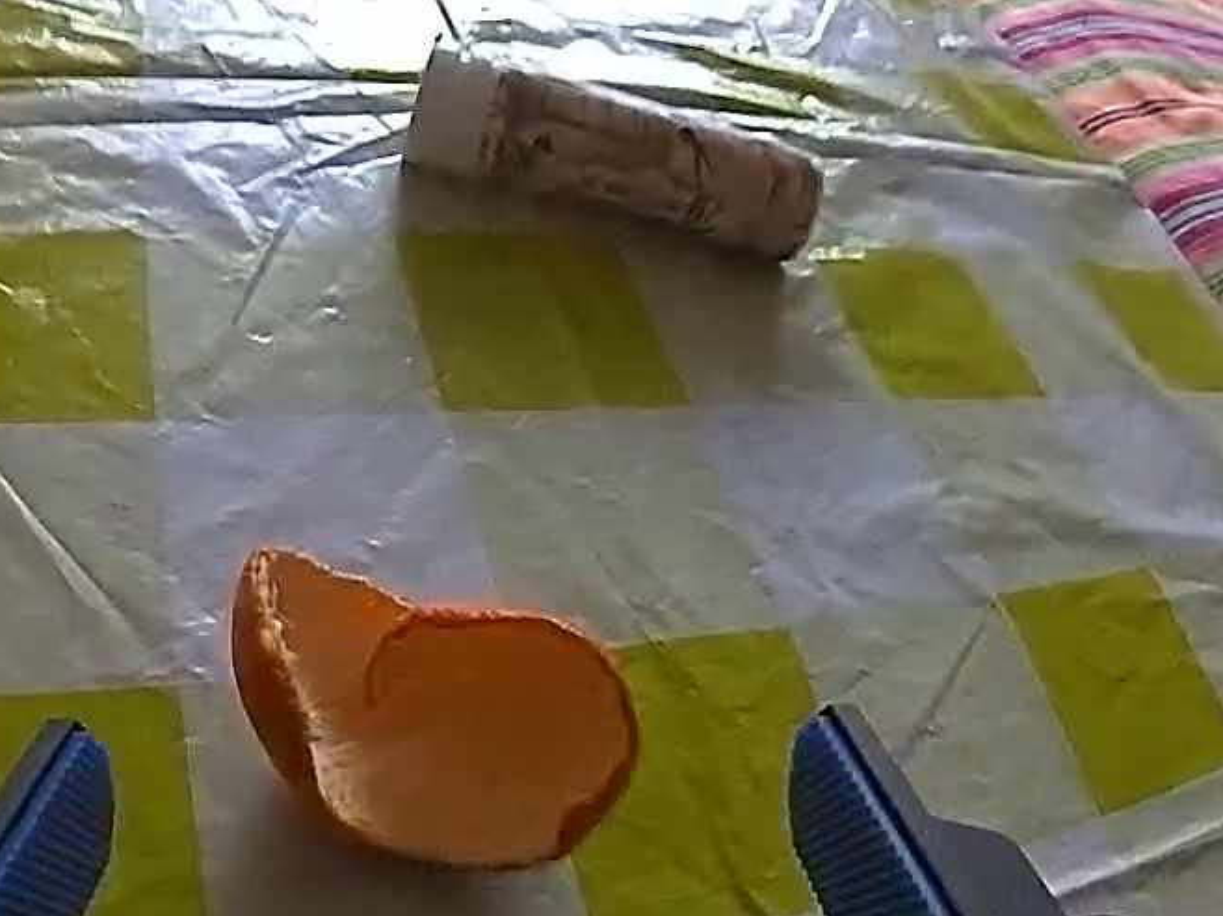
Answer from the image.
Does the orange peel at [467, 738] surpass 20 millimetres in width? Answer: Yes
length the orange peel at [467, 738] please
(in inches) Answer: Roughly 2.2 inches.
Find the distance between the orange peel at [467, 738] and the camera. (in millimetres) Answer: Estimated at 151 millimetres.
